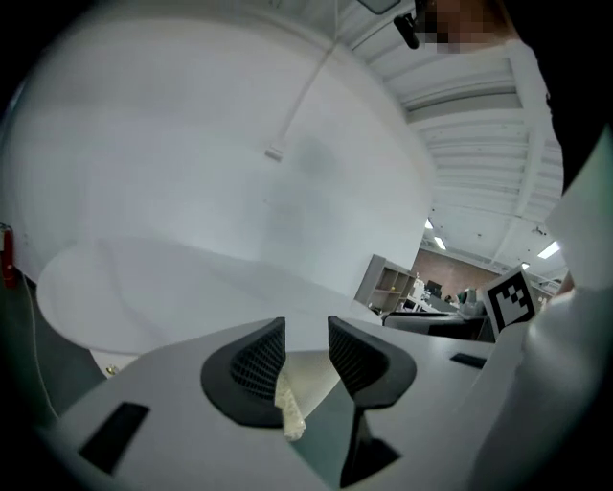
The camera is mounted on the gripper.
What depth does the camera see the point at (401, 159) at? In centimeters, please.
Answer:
Approximately 116.0 cm.
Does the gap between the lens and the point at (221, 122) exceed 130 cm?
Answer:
No.
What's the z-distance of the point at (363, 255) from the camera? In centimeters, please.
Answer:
Roughly 117.2 cm.
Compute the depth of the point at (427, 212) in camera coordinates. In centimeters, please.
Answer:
Somewhere near 167.0 cm.
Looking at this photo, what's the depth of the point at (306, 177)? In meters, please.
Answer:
0.782 m, roughly.
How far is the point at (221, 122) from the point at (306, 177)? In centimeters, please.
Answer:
Around 53.3 cm, point to point.
